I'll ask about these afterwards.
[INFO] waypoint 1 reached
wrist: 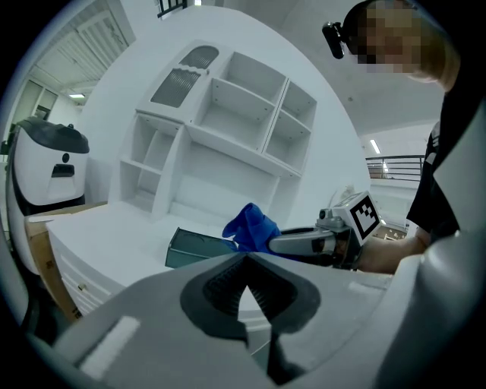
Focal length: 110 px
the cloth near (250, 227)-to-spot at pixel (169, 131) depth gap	39.6 centimetres
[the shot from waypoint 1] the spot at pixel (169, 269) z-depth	27.4 centimetres
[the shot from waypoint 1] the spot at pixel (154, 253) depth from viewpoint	30.6 centimetres
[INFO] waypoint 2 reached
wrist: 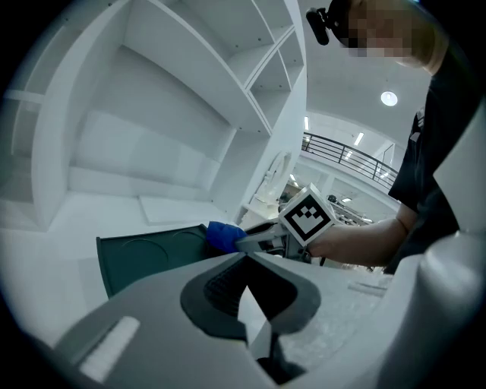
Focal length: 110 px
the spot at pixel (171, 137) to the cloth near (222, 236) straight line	47.1 centimetres
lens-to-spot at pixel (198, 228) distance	29.2 centimetres
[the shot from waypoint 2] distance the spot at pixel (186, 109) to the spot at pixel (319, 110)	510.6 centimetres
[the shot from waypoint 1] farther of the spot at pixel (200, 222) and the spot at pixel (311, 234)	the spot at pixel (200, 222)
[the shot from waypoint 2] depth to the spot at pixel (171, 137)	41.7 centimetres
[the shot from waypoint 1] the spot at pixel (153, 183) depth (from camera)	64.6 centimetres
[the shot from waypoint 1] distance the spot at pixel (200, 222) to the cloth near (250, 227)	66.9 centimetres
